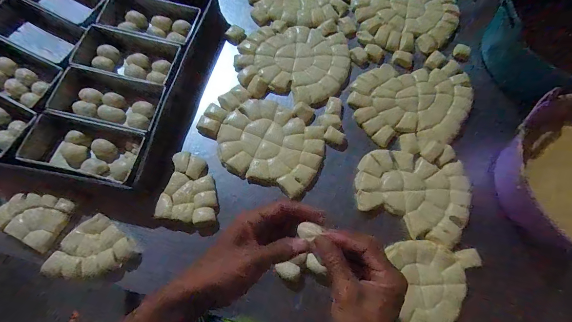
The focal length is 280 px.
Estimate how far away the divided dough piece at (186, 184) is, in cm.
51.2
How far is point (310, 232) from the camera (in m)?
0.307
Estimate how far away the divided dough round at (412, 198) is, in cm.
53.4
